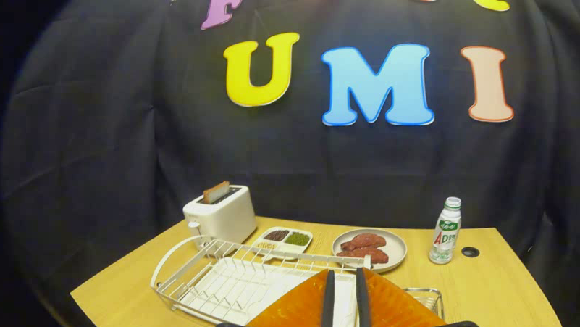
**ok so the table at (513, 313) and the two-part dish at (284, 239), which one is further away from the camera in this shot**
the two-part dish

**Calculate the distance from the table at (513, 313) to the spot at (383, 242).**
43.5 cm

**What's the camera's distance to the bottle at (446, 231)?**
43.8 cm

